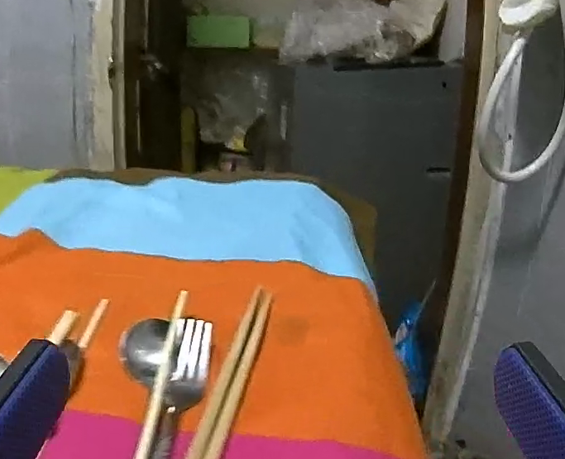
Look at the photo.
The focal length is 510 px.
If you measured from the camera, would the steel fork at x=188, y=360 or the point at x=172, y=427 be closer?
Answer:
Going with the point at x=172, y=427.
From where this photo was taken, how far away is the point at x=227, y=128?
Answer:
It's 6.9 feet away.
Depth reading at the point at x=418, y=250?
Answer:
It's roughly 4.5 feet from the lens.
